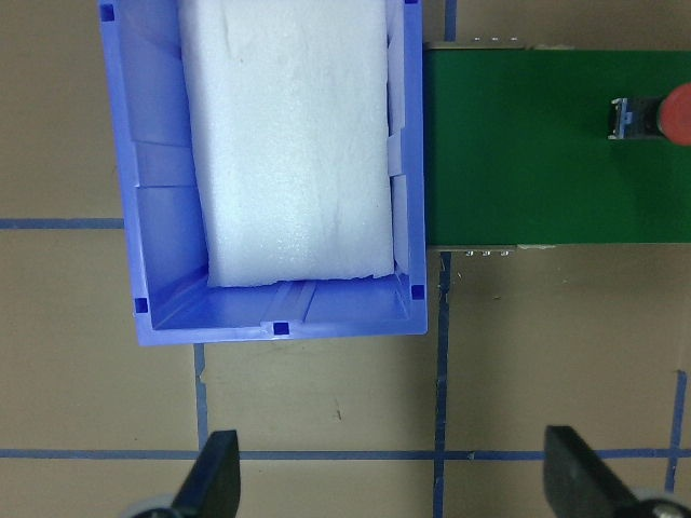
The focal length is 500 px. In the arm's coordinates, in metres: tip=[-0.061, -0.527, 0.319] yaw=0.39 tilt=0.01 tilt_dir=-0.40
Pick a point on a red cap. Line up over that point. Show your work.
Red cap: pixel (675, 110)
Where the gripper would land: (365, 300)
Gap right in the picture ≈ 0.206 m
Gap up in the picture ≈ 0.132 m
Picture right, in the arm's axes = (cos(yaw), sin(yaw)) = (cos(0.39), sin(0.39)) = (0.925, 0.380)
Picture up, in the arm's axes = (-sin(yaw), cos(yaw)) = (-0.380, 0.925)
Move = gap right · picture right + gap up · picture up = 0.206 · (0.925, 0.380) + 0.132 · (-0.380, 0.925) = (0.140, 0.200) m
Goal = tip + move = (-0.061, -0.527) + (0.140, 0.200) = (0.079, -0.327) m
Distance to move = √(0.140² + 0.200²) = 0.244 m
Already lined up (within 0.02 m)? 0.244 ≥ 0.02, so no
